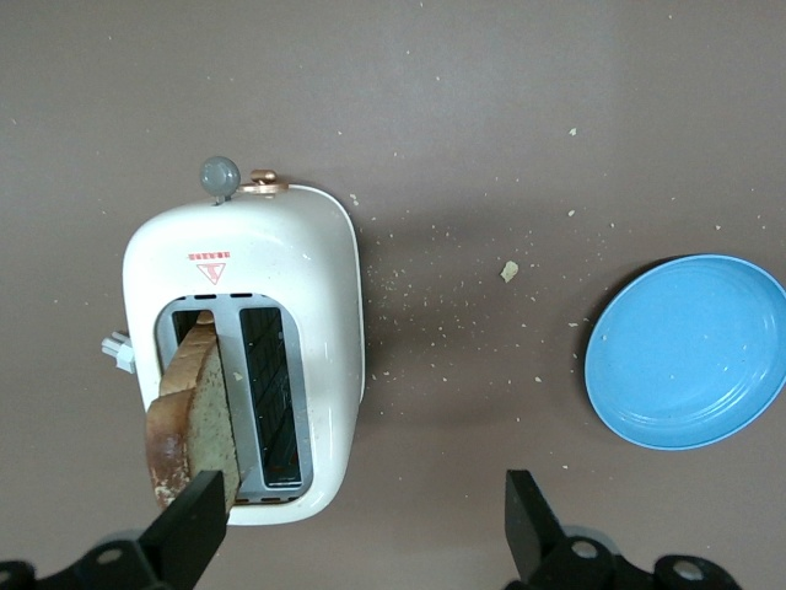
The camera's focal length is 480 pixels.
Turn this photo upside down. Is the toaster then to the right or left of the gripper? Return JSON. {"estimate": "right"}
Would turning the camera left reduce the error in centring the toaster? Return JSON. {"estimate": "yes"}
